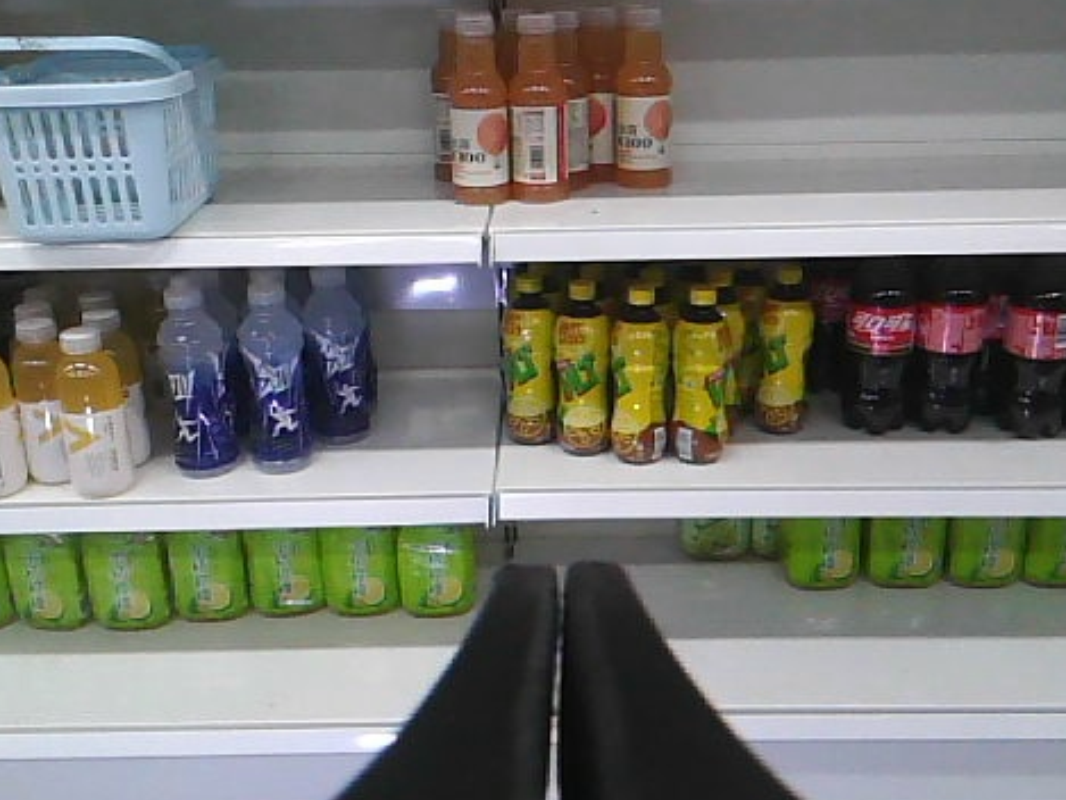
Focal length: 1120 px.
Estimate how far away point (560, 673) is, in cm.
9.9
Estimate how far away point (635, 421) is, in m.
1.269
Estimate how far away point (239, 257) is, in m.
1.130
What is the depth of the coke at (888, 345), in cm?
129.2
